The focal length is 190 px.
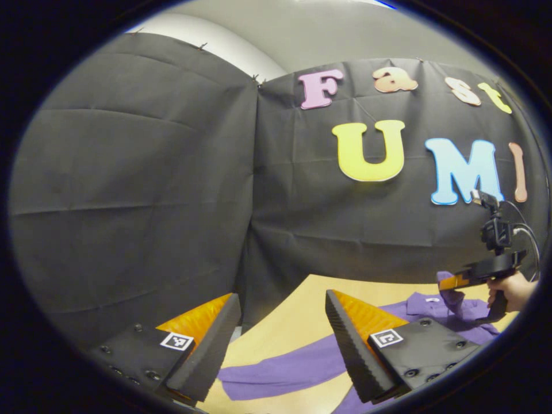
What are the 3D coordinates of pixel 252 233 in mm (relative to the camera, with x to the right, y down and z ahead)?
(-148, 183, 1121)

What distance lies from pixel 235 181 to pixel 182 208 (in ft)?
1.273

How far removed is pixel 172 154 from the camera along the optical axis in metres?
0.733

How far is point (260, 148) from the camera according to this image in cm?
117.2

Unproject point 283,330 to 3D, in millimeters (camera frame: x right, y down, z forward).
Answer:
(18, 367, 379)

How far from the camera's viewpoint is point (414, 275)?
568mm

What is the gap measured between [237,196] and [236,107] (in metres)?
0.709

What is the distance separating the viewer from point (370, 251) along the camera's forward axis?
704 mm

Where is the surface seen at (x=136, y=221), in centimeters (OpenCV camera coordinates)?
(-55.7, 5.9, 57.9)

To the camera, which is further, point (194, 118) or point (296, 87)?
point (296, 87)

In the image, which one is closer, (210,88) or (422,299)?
(422,299)

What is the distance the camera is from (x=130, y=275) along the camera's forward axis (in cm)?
50.4

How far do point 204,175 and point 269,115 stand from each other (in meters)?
0.709

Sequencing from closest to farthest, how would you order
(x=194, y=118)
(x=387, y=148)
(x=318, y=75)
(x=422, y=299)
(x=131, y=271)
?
(x=422, y=299)
(x=131, y=271)
(x=387, y=148)
(x=194, y=118)
(x=318, y=75)

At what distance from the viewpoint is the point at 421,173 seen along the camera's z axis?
60.3 cm

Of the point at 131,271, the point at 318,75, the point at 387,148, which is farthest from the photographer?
the point at 318,75

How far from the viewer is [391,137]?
2.292 ft

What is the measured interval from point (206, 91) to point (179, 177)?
2.178ft

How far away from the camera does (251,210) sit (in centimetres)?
114.5

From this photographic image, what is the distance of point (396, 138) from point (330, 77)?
71.4 cm

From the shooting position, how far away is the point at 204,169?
0.886m

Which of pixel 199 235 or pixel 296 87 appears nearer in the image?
pixel 199 235

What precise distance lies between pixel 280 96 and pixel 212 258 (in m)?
1.307
